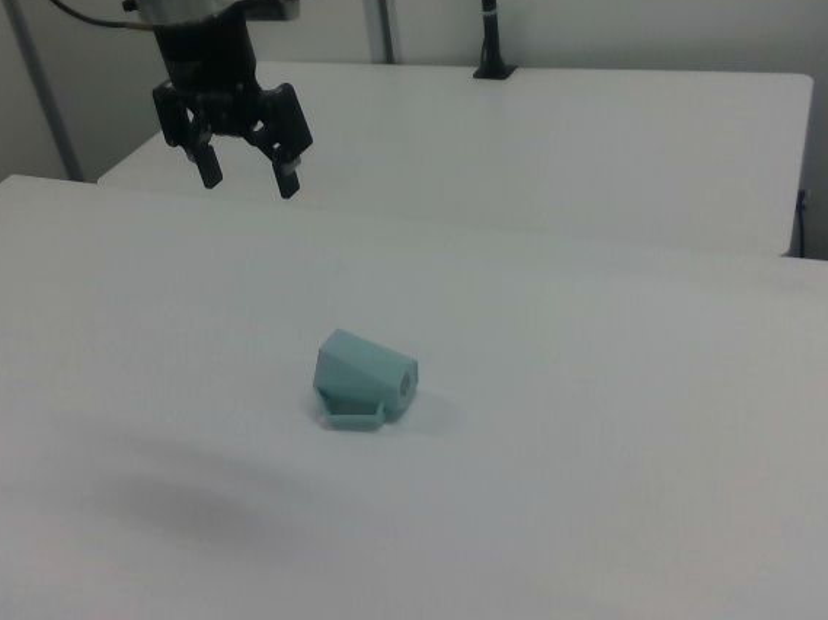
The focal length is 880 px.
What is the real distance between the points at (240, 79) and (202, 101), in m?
0.051
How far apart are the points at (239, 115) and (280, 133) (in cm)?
4.0
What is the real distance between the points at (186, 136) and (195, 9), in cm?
14.8
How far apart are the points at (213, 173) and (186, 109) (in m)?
0.064
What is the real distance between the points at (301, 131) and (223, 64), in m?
0.086
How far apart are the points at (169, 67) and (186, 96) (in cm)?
4.6
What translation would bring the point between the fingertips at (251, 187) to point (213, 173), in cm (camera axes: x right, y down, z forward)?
-3.8, -1.4, 1.7
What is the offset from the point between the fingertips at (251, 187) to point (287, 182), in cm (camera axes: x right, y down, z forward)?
3.7, 0.0, -3.8
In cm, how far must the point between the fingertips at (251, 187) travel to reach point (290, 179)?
5.8
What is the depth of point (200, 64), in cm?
71.4
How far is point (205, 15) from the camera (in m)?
0.689
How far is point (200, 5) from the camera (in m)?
0.684
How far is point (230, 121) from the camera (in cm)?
75.6
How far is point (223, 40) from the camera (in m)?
0.710
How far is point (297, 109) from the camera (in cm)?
74.5
